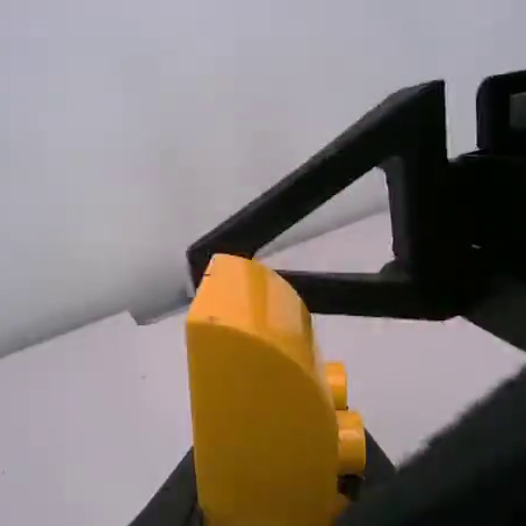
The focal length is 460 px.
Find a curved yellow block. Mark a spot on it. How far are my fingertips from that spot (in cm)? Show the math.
Where the fingertips would meet: at (282, 447), depth: about 9.5 cm
Curved yellow block: at (261, 400), depth: about 6.6 cm
Forward = object depth - fingertip depth = 6.6 - 9.5 = -2.9 cm
Right of the fingertips: about -0.3 cm
Down from the fingertips: about -1.8 cm
Distance = sqrt(forward^2 + right^2 + down^2) = sqrt((-2.9)^2 + (-0.3)^2 + (-1.8)^2) = 3.4 cm
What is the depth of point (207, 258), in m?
0.105
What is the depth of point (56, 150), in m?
0.349
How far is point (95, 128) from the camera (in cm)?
35.7
